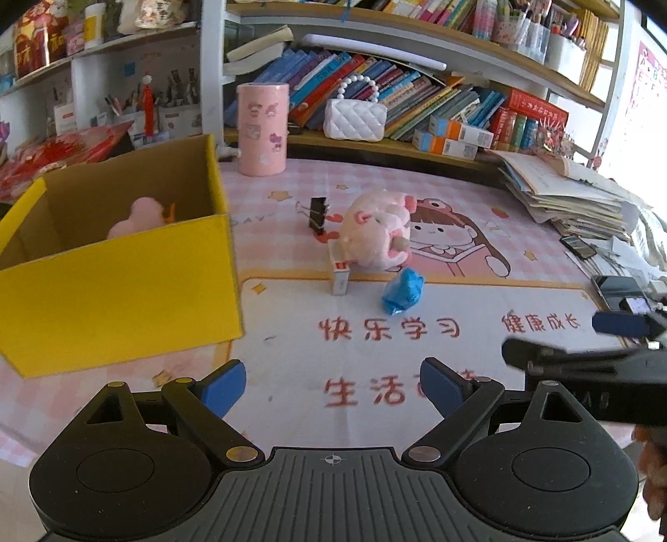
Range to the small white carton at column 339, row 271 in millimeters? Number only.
289
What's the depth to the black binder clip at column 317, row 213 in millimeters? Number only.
374
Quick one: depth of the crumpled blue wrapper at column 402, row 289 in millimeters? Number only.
278
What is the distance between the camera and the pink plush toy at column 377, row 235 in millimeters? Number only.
272
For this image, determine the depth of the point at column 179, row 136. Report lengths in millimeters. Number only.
657
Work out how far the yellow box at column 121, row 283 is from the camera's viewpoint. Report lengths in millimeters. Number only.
170
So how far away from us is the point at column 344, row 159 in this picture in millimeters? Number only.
631
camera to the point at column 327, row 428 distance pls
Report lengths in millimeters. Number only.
206
